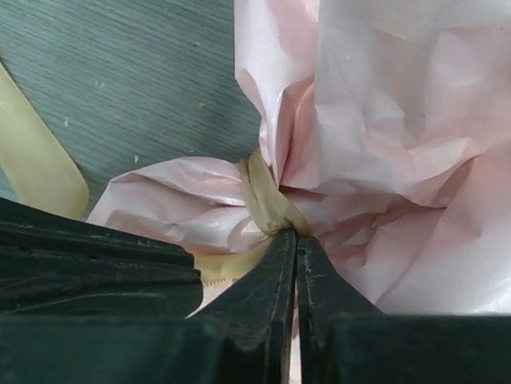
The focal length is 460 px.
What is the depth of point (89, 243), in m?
0.11
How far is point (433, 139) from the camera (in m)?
0.12
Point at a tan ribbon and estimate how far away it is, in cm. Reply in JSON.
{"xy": [48, 183], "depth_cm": 19.8}
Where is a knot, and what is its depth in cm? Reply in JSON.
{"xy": [277, 216], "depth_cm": 14.1}
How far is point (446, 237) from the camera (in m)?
0.12
